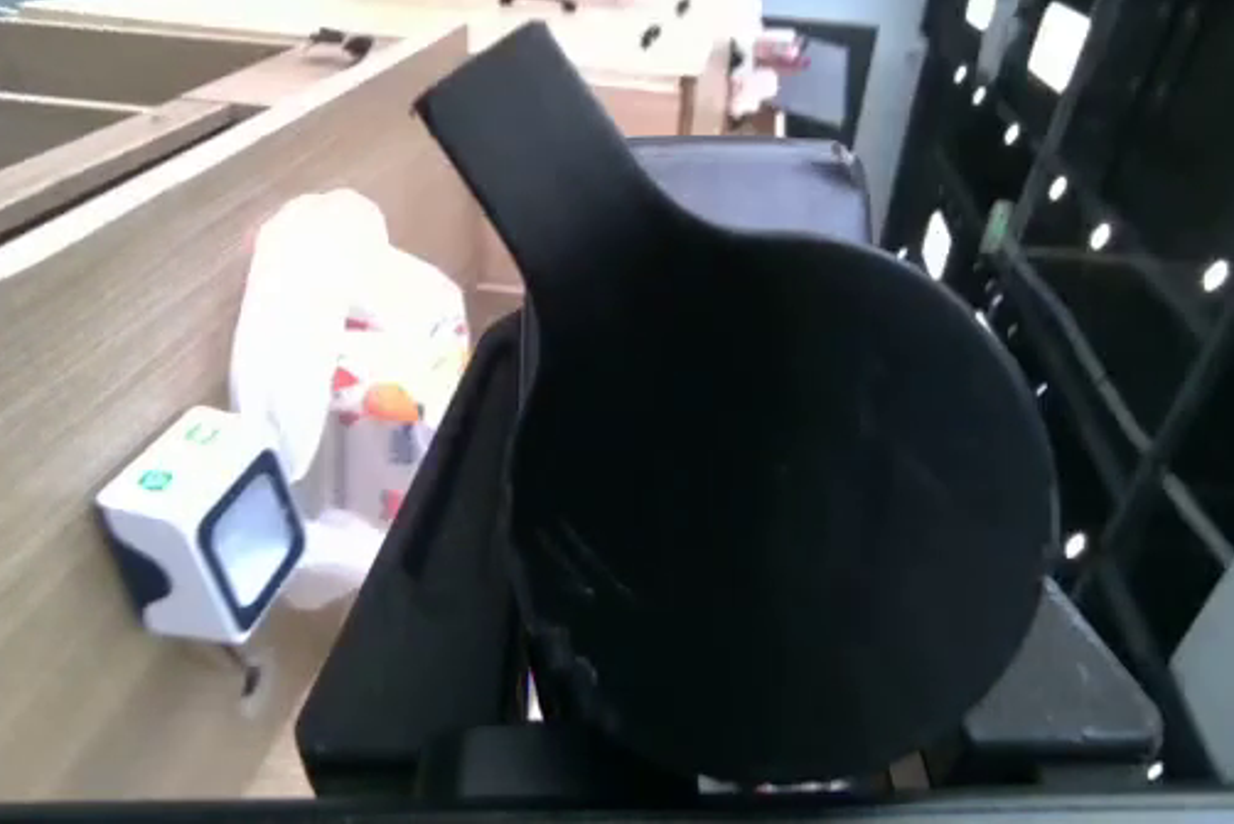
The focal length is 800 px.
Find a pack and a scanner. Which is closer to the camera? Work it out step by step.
Pack: at (389, 362), depth ≈ 58.4 cm
Scanner: at (202, 530), depth ≈ 44.3 cm
Depths: 44.3 < 58.4
Closer to the camera: scanner
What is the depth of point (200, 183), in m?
0.473
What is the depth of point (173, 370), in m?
0.482
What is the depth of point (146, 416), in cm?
46.4
